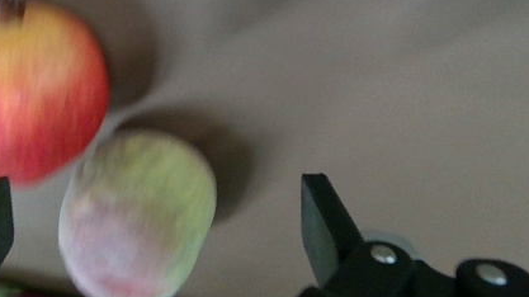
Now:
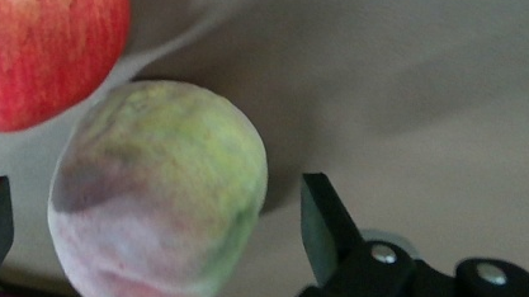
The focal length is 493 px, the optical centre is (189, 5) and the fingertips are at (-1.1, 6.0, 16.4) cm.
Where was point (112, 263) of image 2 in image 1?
[105, 271]
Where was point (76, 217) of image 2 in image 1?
[79, 241]
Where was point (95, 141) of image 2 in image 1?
[89, 186]
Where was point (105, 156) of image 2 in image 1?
[97, 197]
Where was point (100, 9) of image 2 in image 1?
[87, 98]
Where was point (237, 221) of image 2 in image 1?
[191, 236]
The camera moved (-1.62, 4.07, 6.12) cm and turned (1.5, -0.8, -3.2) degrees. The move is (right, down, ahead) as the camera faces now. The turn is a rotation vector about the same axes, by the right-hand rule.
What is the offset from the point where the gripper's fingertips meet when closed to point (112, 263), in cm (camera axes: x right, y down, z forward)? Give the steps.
Same point in image 1: (105, 271)
Lens distortion: small, but the parallax is too slight for a reliable depth
Depth by eye ≈ 14.4 cm
Right of the camera = (x - centre x) * depth / focal length = (112 - 189) * 14.4 / 493 = -2.2 cm
Down from the camera = (y - centre y) * depth / focal length = (263 - 5) * 14.4 / 493 = 7.5 cm
Offset = (right, down, depth) - fingertips = (-2.2, 7.5, 14.4) - (-1.1, 6.0, 16.4) = (-1.1, 1.5, -2.0) cm
Between the fingers? maybe
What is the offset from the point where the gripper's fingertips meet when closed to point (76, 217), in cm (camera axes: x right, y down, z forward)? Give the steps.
Same point in image 1: (79, 241)
Lens distortion: small
With the camera's turn undone = (79, 241) rotated by (-1.5, 0.8, 3.2) degrees = (71, 250)
Disparity in y = 250 - 217 = 33 px
Pixels from centre = 250 - 5 = 245 px
Depth = (focal length * move down - pixels from centre * move ahead) / disparity = (493 * 4.07 - 245 * 6.12) / 33 = (2006.51 - 1499.4) / 33 = 507.11 / 33 = 15.4 cm
Right of the camera = (x - centre x) * depth / focal length = (76 - 189) * 15.4 / 493 = -3.5 cm
Down from the camera = (y - centre y) * depth / focal length = (217 - 5) * 15.4 / 493 = 6.6 cm
Offset = (right, down, depth) - fingertips = (-3.5, 6.6, 15.4) - (-1.1, 6.0, 16.4) = (-2.4, 0.6, -1.0) cm
Between the fingers? maybe
